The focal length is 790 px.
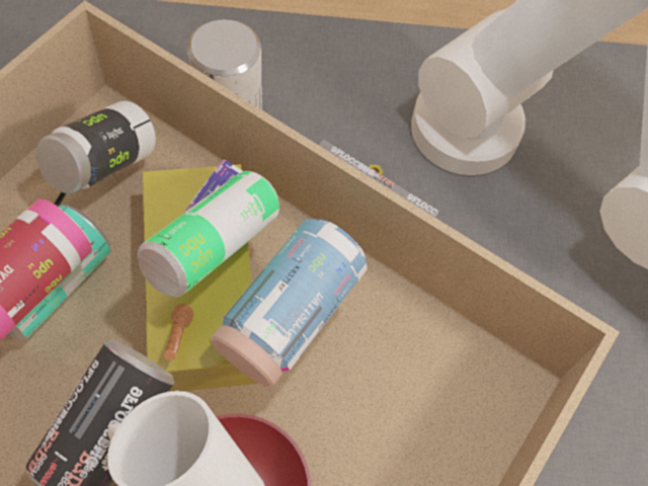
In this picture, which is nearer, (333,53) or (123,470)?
(123,470)

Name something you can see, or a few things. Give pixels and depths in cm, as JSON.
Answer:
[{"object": "mug", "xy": [176, 447], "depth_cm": 60.9}, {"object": "jar", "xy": [95, 147], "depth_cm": 73.6}, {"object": "bolt", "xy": [180, 322], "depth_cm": 68.0}, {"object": "can", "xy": [208, 234], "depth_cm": 65.0}]

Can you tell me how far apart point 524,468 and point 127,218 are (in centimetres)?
45.8

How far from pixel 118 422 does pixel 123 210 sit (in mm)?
276

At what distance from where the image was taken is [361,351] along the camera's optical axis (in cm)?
76.6

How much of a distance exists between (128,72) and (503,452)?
54.0cm

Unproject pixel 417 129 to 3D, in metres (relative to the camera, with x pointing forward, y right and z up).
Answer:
(0.868, 0.102, 0.125)

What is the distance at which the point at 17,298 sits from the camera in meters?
0.65

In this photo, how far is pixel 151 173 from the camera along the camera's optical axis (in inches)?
30.57

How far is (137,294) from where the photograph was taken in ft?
2.56

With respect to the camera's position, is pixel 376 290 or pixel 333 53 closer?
pixel 376 290

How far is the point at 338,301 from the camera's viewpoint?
67.2 cm

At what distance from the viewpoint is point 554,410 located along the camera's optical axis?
0.67m

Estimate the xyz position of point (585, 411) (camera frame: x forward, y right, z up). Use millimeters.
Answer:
(755, 249, -160)

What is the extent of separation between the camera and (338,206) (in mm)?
779

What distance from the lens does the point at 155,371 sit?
62.7 cm

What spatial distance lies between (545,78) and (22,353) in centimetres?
58.0

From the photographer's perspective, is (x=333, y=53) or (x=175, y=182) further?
(x=333, y=53)
